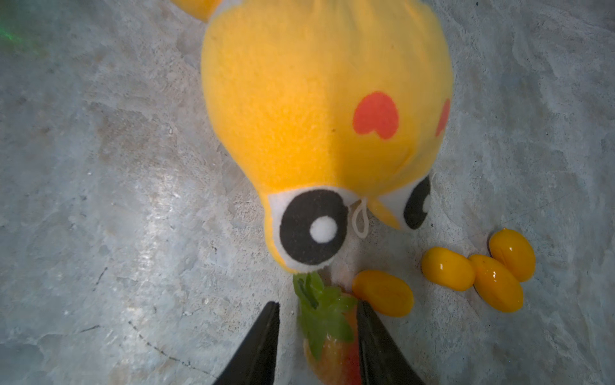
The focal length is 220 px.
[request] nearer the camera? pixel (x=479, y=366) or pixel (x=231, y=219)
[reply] pixel (x=231, y=219)
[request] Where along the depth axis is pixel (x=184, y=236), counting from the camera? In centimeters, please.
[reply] 12.3 centimetres
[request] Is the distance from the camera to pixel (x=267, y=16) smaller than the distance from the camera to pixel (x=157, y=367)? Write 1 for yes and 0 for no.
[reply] 1
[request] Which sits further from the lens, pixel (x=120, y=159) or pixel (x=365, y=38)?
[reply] pixel (x=120, y=159)
